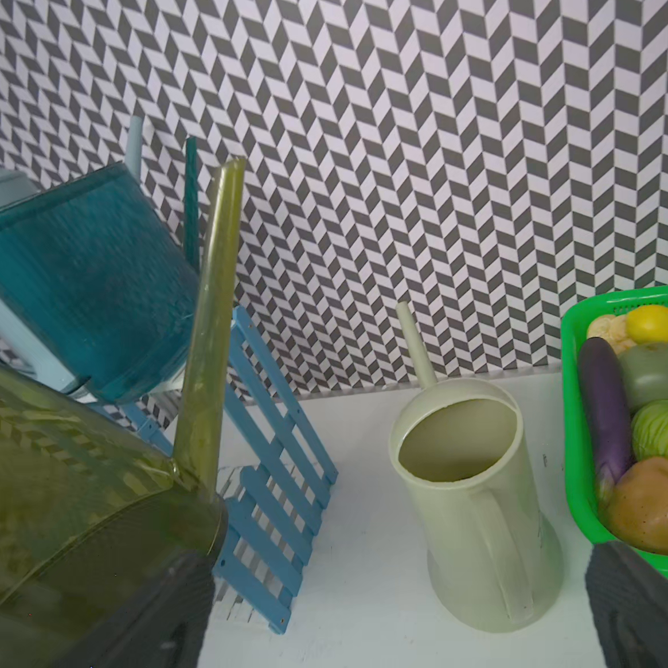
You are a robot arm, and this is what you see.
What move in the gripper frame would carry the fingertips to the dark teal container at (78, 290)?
left: 10.8 inches, down: 1.5 inches and forward: 10.8 inches
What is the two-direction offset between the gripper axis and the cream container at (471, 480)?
right: 2.9 inches and down: 4.9 inches
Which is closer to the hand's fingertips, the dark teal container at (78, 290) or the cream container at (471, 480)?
cream container
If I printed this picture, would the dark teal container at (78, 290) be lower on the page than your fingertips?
no
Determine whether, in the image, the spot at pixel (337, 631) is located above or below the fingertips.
below
